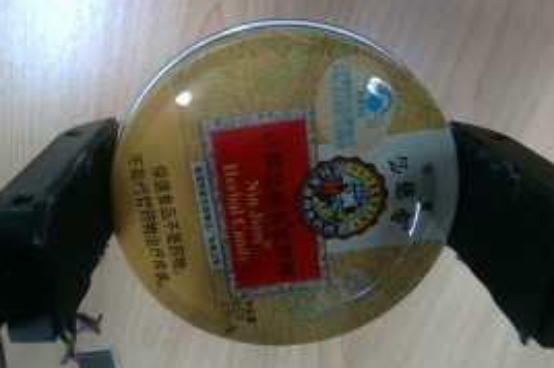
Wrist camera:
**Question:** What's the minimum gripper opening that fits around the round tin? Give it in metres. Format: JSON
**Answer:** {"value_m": 0.065}

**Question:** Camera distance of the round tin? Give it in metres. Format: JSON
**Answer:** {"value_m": 0.083}

